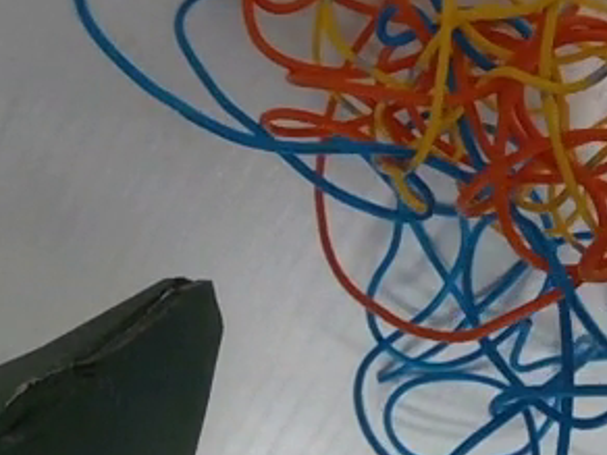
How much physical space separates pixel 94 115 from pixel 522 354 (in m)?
0.114

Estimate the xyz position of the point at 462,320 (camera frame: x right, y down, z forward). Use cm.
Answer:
(3.8, 2.3, 21.4)

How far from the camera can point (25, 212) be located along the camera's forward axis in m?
0.215

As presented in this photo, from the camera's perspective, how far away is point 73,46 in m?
0.198

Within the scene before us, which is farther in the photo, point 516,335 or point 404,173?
point 516,335

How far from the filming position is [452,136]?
18.6 cm

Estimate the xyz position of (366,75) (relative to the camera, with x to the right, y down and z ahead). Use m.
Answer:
(0.013, -0.031, 0.183)

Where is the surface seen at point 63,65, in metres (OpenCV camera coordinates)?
(-0.050, -0.035, 0.200)

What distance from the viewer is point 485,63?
17.9 centimetres

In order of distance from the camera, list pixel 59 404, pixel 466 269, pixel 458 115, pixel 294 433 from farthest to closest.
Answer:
pixel 294 433
pixel 466 269
pixel 458 115
pixel 59 404

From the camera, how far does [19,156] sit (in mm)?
210

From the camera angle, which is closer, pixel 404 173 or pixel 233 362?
pixel 404 173

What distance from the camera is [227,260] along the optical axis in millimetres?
214

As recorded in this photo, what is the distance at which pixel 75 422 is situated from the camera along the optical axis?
0.337 ft

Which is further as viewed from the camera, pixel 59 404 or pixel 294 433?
pixel 294 433

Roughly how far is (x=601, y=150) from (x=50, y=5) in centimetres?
12.1

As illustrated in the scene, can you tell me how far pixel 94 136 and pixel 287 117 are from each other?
43 millimetres

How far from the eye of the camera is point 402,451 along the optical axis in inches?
9.03

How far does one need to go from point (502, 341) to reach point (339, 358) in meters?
0.040

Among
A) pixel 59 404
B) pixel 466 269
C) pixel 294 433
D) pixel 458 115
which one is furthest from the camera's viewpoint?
pixel 294 433

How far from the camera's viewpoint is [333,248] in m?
0.210

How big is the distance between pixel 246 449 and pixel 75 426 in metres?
0.137

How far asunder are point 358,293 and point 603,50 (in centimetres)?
7.9
